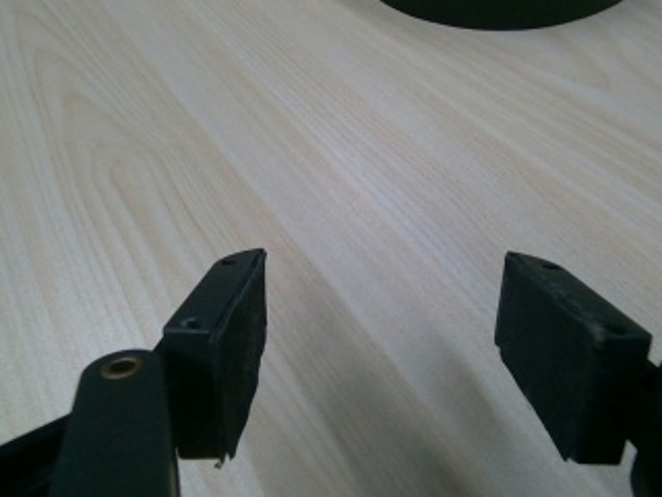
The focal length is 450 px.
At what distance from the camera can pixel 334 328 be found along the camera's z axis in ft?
0.444

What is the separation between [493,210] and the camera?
150 mm

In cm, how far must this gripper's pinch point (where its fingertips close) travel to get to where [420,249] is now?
3.9

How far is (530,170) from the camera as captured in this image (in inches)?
6.12

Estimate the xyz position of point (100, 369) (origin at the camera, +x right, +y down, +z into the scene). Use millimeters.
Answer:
(-33, 17, 64)

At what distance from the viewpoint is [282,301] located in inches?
5.56

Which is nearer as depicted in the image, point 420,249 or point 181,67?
point 420,249

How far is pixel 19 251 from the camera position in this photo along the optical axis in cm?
16.0

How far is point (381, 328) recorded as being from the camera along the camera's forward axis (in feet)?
0.439

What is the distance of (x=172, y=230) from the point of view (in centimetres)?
15.8

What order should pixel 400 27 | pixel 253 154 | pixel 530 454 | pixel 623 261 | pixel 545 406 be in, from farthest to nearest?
1. pixel 400 27
2. pixel 253 154
3. pixel 623 261
4. pixel 530 454
5. pixel 545 406

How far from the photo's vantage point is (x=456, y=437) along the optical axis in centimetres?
11.7

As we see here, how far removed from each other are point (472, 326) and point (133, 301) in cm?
10.7

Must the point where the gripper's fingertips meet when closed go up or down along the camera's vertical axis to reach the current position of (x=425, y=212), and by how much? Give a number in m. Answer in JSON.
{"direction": "up", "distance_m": 0.021}

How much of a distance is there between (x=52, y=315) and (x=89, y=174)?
5.8 cm

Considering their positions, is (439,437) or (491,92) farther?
(491,92)

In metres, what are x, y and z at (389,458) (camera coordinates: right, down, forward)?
(0.016, 0.055, 0.117)

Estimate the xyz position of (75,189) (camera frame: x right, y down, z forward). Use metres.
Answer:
(-0.097, -0.022, 0.172)

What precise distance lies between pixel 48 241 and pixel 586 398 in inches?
6.71

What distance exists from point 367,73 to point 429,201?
0.068 meters

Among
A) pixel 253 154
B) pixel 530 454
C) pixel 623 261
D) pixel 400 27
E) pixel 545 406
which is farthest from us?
pixel 400 27

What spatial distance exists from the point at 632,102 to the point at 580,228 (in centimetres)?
6.3

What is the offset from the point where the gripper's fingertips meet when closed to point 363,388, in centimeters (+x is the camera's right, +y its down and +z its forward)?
(-0.2, 3.1, 1.4)

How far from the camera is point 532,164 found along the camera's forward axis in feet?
0.514

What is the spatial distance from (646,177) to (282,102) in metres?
0.136

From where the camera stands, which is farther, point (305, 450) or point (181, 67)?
point (181, 67)

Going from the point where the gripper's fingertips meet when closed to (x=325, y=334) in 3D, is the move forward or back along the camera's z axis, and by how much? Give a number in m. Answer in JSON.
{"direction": "forward", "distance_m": 0.022}
